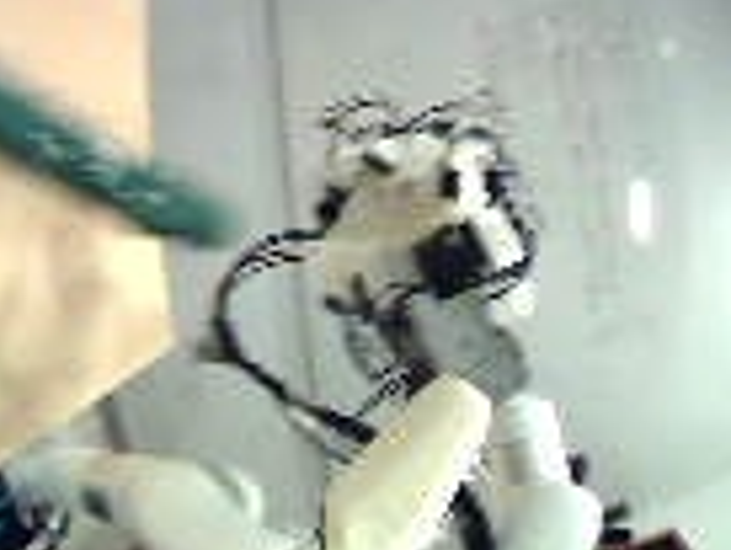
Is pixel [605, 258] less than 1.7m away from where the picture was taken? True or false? true
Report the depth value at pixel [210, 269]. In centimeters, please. Roughly 119cm.
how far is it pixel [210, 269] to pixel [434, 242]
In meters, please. Around 1.05m, point to point.
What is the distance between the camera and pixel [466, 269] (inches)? About 11in from the camera.
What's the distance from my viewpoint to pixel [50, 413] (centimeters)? Estimated at 49cm.
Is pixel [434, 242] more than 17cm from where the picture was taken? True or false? true
